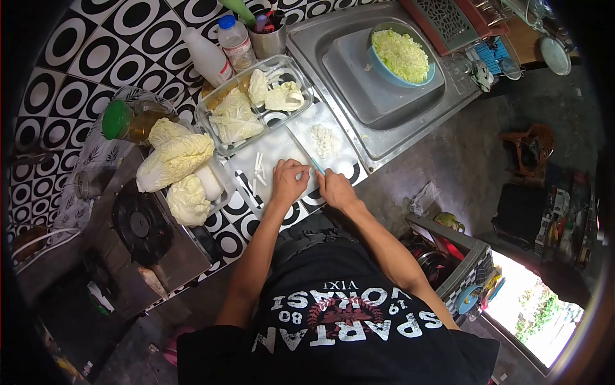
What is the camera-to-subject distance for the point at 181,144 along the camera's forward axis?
312 millimetres

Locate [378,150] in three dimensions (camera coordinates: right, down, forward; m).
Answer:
(0.200, -0.123, 0.535)

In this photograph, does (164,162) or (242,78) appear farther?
(242,78)

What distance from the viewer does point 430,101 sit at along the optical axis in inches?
23.82

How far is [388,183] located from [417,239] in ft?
1.649

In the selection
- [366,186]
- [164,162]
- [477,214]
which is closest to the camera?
[164,162]

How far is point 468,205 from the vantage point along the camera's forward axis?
1.525 metres

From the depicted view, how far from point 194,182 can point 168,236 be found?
0.166 metres

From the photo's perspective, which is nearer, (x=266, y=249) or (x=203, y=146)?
(x=203, y=146)

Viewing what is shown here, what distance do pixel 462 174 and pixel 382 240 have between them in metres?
1.712

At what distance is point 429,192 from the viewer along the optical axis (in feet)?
4.766

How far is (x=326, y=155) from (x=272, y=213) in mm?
213

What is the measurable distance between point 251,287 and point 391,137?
536mm

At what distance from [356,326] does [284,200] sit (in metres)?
0.308

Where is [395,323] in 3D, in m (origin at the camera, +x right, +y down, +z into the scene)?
(0.119, 0.178, 0.208)

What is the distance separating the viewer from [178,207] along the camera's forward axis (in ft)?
1.204

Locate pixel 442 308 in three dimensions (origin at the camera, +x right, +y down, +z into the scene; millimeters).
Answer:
(242, 207, 248)

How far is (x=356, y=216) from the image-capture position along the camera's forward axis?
41.8 cm

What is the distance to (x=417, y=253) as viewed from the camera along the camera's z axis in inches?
53.03

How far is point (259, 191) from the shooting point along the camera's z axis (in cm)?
52.2

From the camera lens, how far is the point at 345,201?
1.427 ft

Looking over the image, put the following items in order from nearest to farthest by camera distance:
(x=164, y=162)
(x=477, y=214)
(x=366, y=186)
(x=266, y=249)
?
(x=164, y=162) < (x=266, y=249) < (x=366, y=186) < (x=477, y=214)

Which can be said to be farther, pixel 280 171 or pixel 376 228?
pixel 280 171
